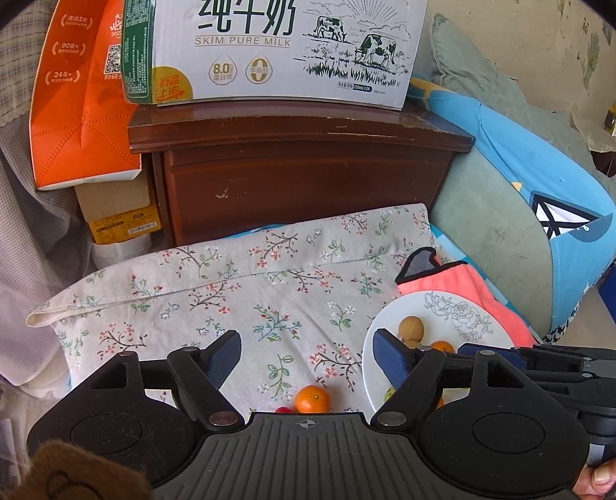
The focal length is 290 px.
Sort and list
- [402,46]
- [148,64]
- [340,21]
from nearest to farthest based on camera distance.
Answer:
[148,64]
[340,21]
[402,46]

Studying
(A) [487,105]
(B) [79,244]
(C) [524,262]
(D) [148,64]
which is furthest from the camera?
(A) [487,105]

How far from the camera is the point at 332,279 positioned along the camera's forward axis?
0.35 m

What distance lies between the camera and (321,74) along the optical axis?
0.30 m

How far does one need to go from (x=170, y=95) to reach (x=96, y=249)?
32.1 centimetres

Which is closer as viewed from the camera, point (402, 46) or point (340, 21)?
point (340, 21)

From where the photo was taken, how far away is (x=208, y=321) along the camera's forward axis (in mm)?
281

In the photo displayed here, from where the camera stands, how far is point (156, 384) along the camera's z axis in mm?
79

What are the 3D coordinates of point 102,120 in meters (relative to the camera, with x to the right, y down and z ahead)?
(-0.264, -0.187, 0.262)

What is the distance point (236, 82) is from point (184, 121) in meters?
0.09

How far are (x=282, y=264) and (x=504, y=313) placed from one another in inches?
11.80

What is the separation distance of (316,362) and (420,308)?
0.14 metres

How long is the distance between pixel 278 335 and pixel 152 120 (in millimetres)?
246

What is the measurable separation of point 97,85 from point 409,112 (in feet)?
1.54

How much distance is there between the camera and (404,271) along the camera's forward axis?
0.38m

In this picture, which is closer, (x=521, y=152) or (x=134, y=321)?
(x=134, y=321)

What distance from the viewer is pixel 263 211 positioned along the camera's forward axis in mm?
352

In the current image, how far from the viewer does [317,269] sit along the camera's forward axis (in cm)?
36.2

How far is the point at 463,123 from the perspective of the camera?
408 mm

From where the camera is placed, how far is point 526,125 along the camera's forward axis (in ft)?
2.29

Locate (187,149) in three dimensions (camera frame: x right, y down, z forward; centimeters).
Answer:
(-12.4, -11.9, 25.7)

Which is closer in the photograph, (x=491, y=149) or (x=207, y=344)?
(x=207, y=344)

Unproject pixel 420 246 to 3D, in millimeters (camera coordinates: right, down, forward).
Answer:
(182, -32, 445)
